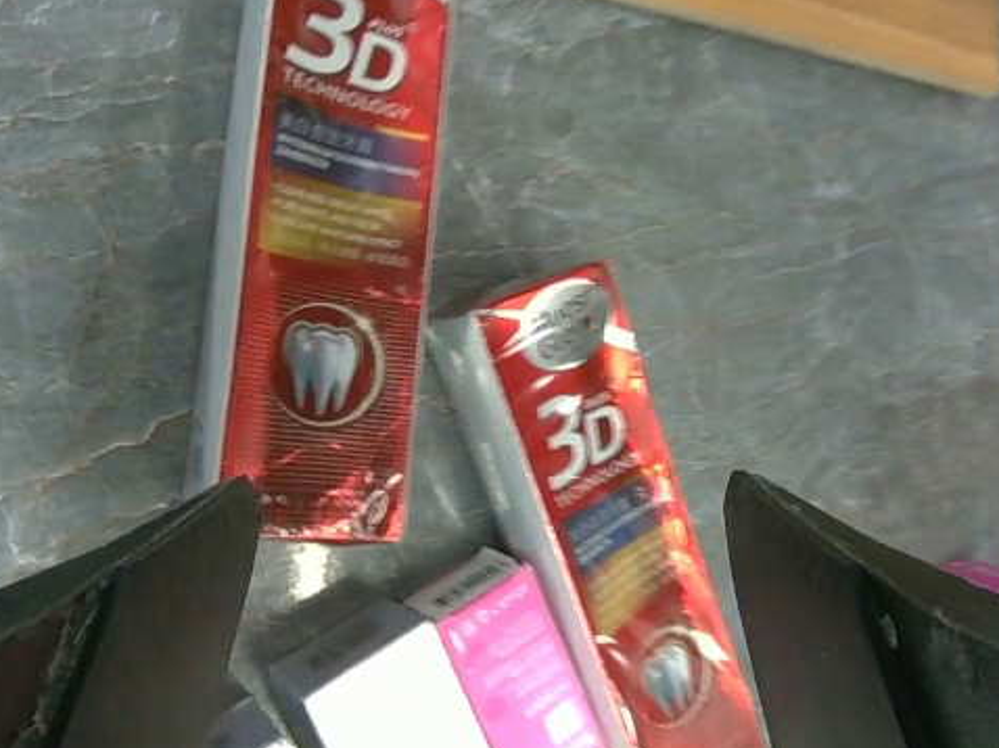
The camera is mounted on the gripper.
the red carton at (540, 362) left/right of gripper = right
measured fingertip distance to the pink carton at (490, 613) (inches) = 5
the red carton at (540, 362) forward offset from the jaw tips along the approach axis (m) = 0.10
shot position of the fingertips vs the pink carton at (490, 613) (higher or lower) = higher
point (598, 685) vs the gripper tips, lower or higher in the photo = lower
